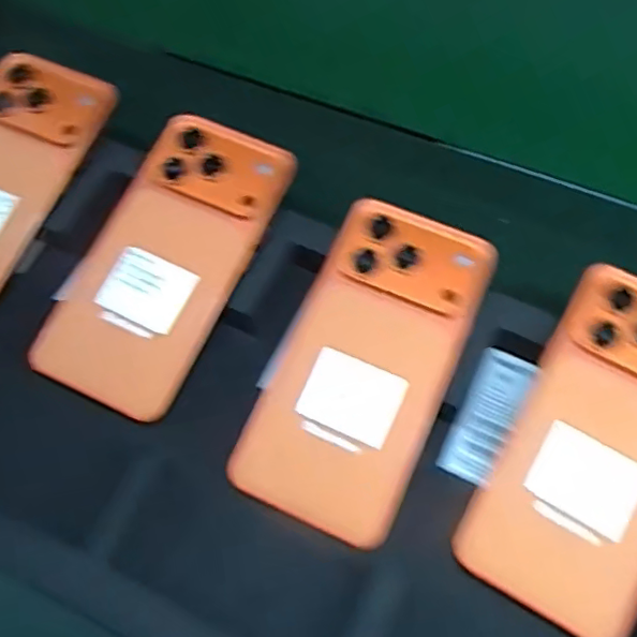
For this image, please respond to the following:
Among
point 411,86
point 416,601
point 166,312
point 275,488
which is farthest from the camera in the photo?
point 411,86

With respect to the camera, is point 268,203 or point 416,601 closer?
point 416,601

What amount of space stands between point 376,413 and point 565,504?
0.093m

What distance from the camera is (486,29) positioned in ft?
2.516

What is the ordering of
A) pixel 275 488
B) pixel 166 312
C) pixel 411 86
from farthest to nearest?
pixel 411 86 → pixel 166 312 → pixel 275 488

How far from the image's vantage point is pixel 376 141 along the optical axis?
0.423 metres

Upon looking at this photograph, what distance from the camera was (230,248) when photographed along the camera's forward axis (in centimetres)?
33.1

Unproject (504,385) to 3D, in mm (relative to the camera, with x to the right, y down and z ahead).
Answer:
(96, 35, 325)

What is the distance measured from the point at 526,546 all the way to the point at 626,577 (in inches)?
1.67

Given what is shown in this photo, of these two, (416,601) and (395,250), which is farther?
(395,250)

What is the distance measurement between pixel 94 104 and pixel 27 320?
0.427ft

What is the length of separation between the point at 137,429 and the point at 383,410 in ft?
0.394

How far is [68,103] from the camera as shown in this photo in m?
0.366

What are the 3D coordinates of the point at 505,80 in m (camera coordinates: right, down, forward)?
(0.238, -0.302, 0.799)

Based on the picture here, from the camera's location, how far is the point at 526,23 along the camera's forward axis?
0.734m

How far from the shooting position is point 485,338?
1.074 ft

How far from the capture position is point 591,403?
11.57 inches

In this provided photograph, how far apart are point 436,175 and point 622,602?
0.255m

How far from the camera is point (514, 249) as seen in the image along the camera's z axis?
377mm

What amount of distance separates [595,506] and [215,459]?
173 mm

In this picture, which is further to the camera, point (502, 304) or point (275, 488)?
point (502, 304)

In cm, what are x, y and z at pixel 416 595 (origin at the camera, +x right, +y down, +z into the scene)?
(4.1, 11.7, 26.5)

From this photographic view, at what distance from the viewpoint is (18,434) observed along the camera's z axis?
0.304 metres
